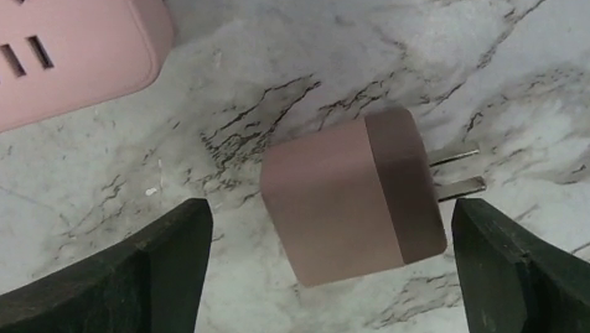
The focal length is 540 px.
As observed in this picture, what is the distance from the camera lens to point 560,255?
97 mm

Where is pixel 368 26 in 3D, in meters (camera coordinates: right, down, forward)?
(0.021, -0.039, 0.147)

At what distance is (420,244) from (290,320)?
7.1 centimetres

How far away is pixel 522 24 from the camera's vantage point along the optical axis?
0.480 ft

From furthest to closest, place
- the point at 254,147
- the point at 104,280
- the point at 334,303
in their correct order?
the point at 334,303 > the point at 254,147 > the point at 104,280

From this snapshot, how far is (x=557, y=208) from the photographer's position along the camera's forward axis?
17.8 centimetres

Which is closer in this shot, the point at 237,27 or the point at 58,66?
the point at 58,66

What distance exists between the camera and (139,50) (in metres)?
0.123

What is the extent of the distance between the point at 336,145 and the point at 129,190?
66 millimetres

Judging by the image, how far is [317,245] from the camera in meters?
0.160

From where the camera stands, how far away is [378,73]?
15.4cm

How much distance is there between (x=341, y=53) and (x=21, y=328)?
0.107m

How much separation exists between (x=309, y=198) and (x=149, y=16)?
0.059 meters

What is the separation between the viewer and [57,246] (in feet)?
0.599

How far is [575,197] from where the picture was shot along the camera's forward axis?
17.6 cm

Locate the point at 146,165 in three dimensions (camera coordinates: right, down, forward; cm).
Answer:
(-4.4, -0.1, 16.8)

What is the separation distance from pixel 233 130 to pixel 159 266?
60mm

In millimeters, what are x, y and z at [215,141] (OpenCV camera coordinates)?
(-23, -8, 165)

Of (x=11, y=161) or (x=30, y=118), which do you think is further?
(x=11, y=161)

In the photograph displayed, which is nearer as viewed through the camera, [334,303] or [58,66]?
[58,66]

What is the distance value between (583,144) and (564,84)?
0.077ft

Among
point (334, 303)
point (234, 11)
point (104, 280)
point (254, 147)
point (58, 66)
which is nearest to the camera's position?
point (104, 280)

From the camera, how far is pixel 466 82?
155 mm
